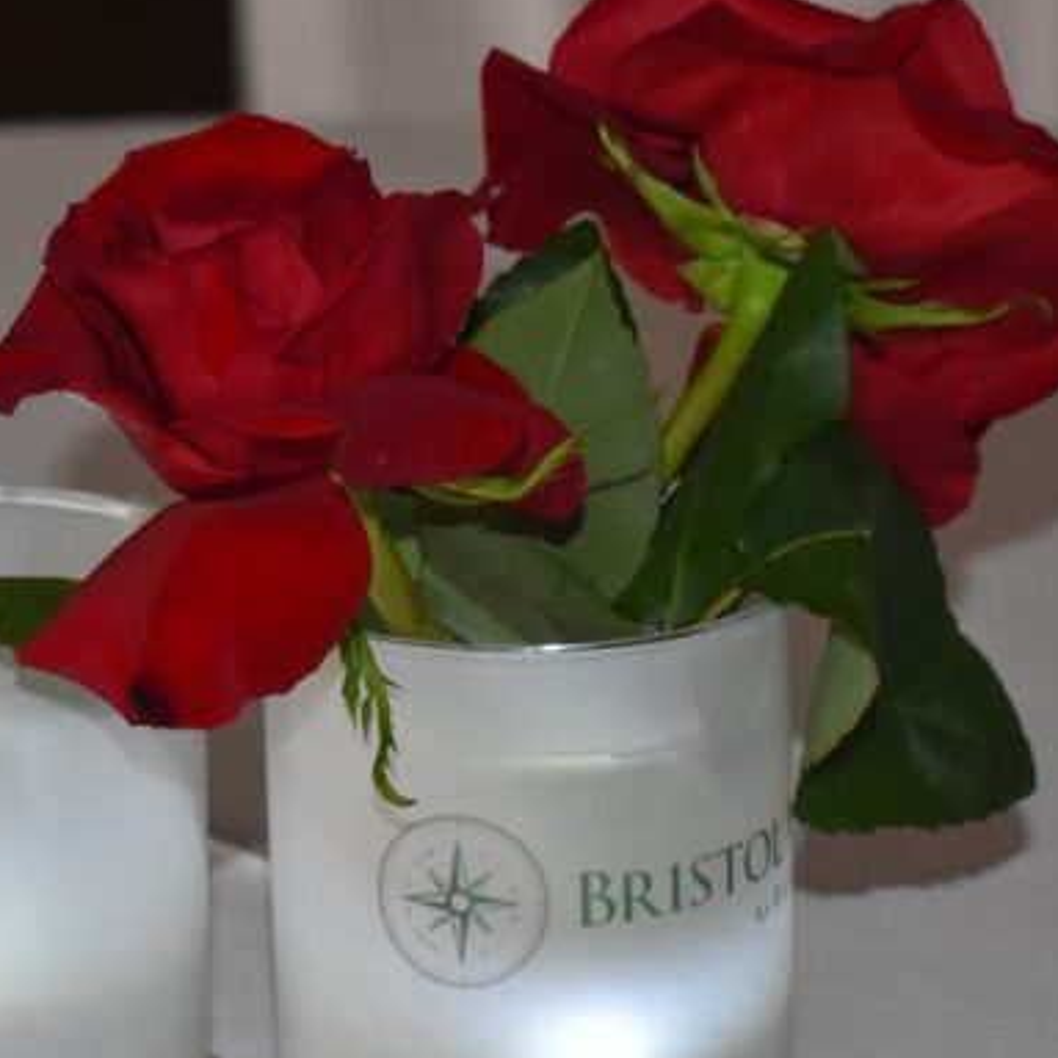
[request] What's the range from the camera to the green leaf at <893, 631>? No need to be exact.
[reply] I'd estimate 82 centimetres.
